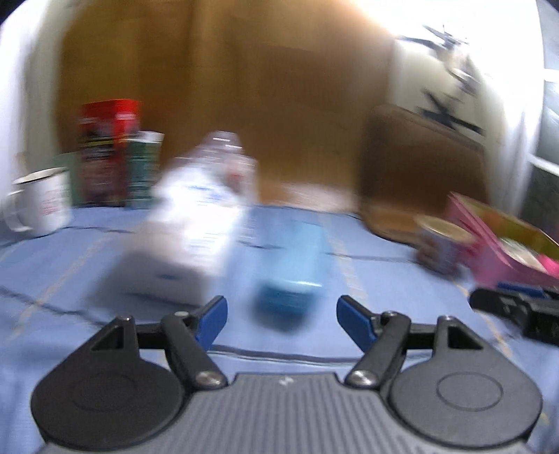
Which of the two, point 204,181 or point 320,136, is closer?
point 204,181

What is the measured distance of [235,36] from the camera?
36.7 cm

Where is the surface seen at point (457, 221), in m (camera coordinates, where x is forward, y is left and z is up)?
(0.390, -0.306, 0.032)

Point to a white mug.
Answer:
[38, 206]

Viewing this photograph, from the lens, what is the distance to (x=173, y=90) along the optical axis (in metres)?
0.401

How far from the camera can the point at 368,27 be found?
369mm

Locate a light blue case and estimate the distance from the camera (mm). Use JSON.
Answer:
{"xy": [290, 269], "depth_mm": 209}

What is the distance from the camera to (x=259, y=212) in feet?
1.374

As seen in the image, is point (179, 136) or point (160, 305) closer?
point (160, 305)

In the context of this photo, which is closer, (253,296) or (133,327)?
(133,327)

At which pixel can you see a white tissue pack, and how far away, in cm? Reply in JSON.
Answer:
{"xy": [189, 231], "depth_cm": 20.1}

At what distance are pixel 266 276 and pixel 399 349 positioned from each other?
0.136 meters

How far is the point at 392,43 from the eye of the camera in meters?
0.387

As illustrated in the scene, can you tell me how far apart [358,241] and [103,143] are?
0.426 meters

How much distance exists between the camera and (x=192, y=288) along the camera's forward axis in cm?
18.9

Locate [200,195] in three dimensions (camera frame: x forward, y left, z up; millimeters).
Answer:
(249, 85, 44)

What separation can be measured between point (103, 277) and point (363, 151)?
48.8cm

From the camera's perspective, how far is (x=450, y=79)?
0.400 m

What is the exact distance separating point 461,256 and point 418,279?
3.18 inches

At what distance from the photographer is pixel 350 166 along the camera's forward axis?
506mm
